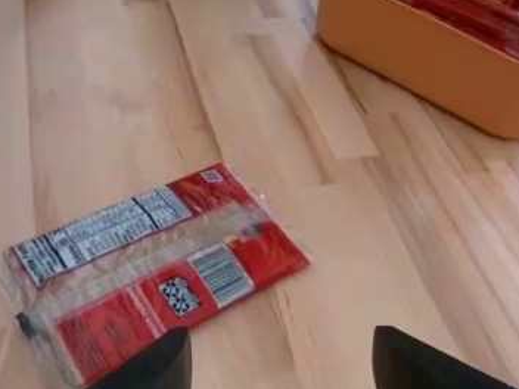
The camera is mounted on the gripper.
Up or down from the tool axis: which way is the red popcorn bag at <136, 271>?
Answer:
down
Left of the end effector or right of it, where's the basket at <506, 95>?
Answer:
right
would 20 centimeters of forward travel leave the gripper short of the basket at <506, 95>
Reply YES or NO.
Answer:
YES.
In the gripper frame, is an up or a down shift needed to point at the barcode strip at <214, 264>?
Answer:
down
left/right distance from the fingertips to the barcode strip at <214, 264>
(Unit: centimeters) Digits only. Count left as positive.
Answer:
2.9
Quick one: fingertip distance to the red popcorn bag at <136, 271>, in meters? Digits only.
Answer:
0.199
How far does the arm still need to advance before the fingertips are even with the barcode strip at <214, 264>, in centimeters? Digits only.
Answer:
18.8
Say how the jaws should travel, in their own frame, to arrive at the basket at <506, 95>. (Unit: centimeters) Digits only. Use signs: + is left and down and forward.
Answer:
-21.1, -4.7, 32.9
